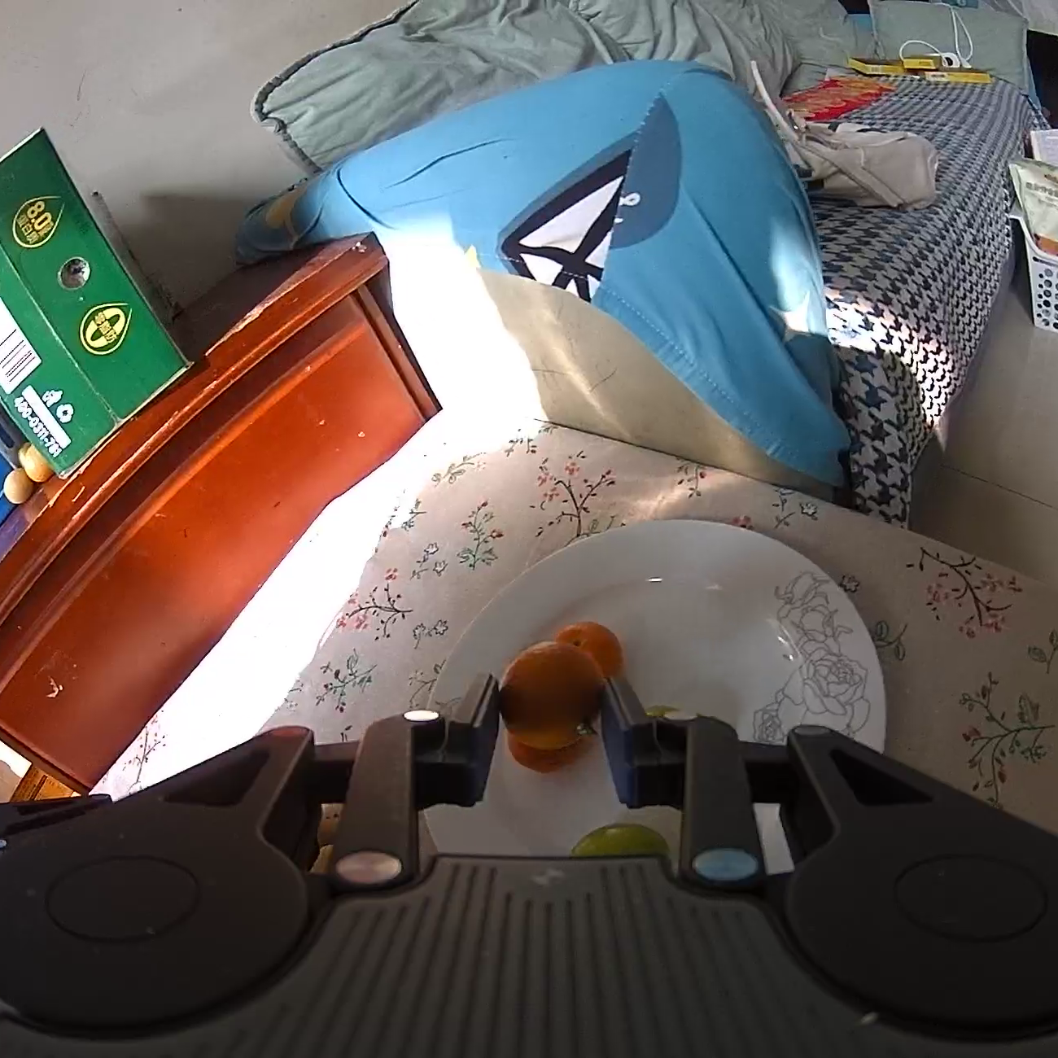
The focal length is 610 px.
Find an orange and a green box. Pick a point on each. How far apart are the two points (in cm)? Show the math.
Orange: pixel (552, 684), depth ≈ 14.0 cm
Green box: pixel (45, 354), depth ≈ 25.4 cm
Difference across the image ≈ 33.1 cm
Depth difference = 25.4 − 14.0 = 11.4 cm
Distance = √(difference across the image² + depth difference²) = √(33.1² + 11.4²) = 35.0 cm
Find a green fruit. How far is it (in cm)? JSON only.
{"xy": [619, 839], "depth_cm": 19.5}
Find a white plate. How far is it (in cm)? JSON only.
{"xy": [727, 626], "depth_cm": 26.1}
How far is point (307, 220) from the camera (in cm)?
43.0
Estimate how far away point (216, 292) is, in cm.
56.0
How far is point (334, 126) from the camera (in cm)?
49.9
